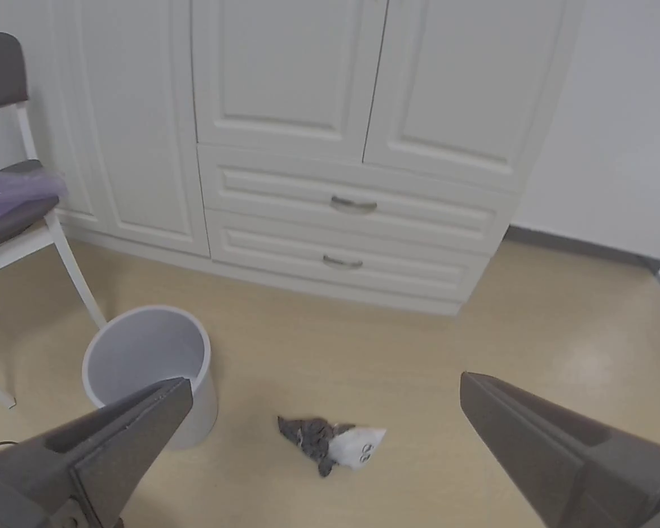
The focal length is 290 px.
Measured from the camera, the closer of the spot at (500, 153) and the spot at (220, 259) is the spot at (500, 153).
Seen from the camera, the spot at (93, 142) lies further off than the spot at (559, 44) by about 25.0 cm.
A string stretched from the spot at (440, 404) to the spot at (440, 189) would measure 52.6 cm.
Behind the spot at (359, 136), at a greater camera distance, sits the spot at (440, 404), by 9.9 cm.
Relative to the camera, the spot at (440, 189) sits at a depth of 63.9 cm.
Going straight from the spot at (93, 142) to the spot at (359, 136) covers 75.0 cm.
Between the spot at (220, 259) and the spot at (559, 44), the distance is 101.8 cm.
